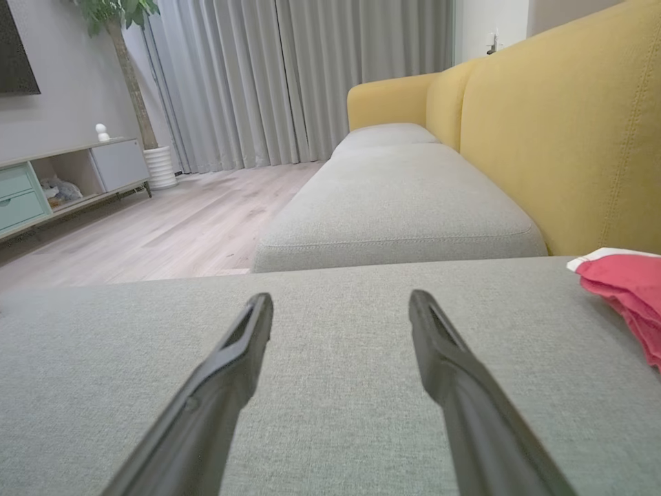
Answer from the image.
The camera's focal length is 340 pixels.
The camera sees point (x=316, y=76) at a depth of 11.3 ft.
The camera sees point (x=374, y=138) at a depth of 6.4 ft.
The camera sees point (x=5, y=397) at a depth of 0.9 ft.
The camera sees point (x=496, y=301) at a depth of 1.1 ft.
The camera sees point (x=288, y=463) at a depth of 0.6 ft.
